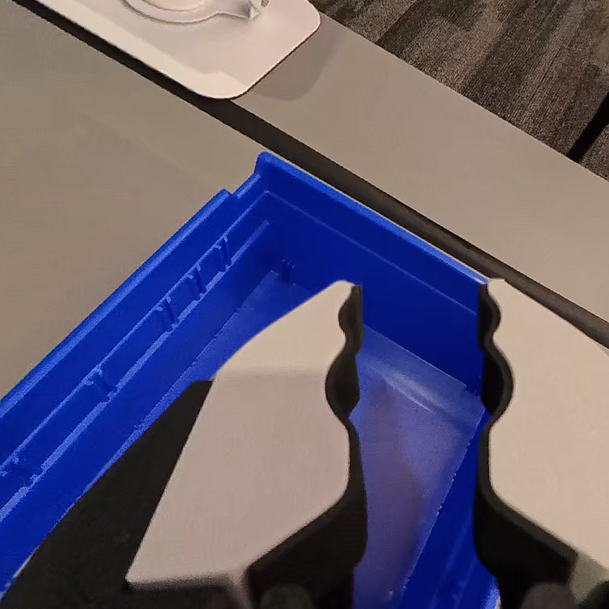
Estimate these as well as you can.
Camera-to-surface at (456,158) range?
The surface at (456,158) is at a depth of 45.1 cm.
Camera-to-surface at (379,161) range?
The surface at (379,161) is at a depth of 44.4 cm.
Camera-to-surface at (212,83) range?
The surface at (212,83) is at a depth of 46.2 cm.
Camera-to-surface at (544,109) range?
The surface at (544,109) is at a depth of 153.6 cm.
